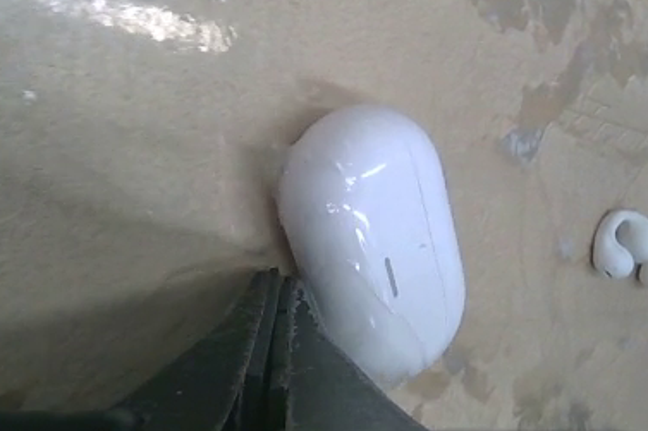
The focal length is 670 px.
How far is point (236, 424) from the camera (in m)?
0.074
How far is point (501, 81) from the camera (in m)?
0.195
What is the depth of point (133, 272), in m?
0.131
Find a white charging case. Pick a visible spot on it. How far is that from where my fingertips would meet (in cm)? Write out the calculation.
Where the fingertips would meet: at (277, 293), depth ≈ 14.8 cm
White charging case: at (363, 201), depth ≈ 13.7 cm
Forward = object depth - fingertip depth = 13.7 - 14.8 = -1.1 cm
Right of the fingertips ≈ 1.8 cm
Down from the fingertips ≈ -2.0 cm
Straight-line distance = √(forward² + right² + down²) = √((-1.1)² + 1.8² + (-2.0)²) = 2.9 cm
